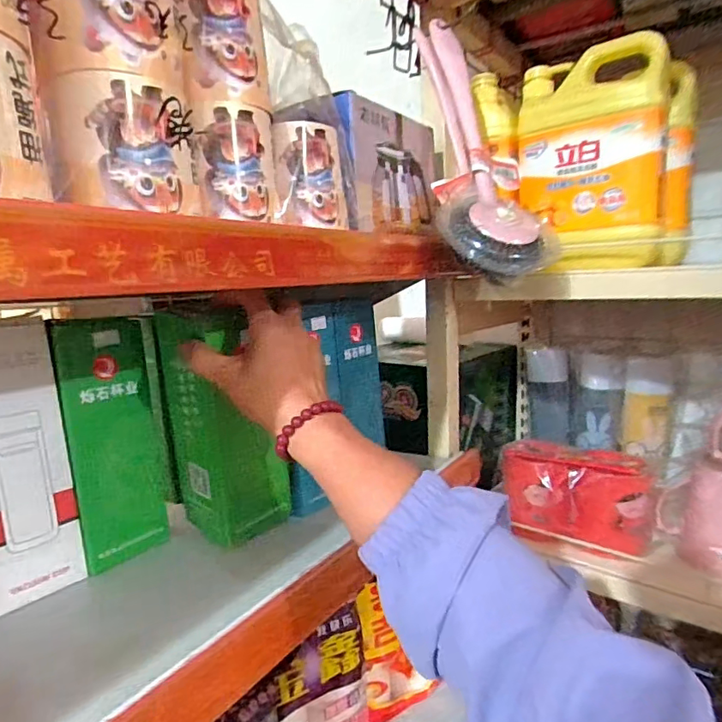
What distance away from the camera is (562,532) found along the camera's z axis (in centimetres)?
62.8

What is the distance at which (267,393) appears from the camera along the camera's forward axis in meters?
0.363

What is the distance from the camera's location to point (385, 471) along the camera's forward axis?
32.6 centimetres

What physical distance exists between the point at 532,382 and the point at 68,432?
0.719 metres

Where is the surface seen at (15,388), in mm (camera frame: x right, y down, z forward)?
(-256, 20, 378)

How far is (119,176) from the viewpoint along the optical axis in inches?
10.43

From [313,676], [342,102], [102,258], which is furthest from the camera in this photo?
[313,676]

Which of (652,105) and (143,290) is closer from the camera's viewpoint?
(143,290)

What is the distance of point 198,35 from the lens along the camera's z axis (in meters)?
0.313

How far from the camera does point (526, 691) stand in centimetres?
23.8

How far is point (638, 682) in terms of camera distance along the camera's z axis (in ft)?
0.732

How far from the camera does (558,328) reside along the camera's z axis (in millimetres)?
961

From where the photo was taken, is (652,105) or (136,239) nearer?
(136,239)

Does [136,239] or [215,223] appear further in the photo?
[215,223]

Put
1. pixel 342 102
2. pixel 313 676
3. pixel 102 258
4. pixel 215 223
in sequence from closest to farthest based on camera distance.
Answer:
pixel 102 258 → pixel 215 223 → pixel 342 102 → pixel 313 676

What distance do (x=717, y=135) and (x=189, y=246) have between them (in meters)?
0.827

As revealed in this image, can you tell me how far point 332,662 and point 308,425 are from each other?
328mm

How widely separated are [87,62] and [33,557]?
1.142 feet

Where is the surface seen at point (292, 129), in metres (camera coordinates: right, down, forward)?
(-0.049, -0.167, 0.367)

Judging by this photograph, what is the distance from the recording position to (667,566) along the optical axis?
1.832 ft

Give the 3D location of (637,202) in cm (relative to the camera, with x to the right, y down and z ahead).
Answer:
(30.6, -17.5, 56.4)

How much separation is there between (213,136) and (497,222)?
0.878 feet

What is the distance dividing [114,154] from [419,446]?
56.4 cm
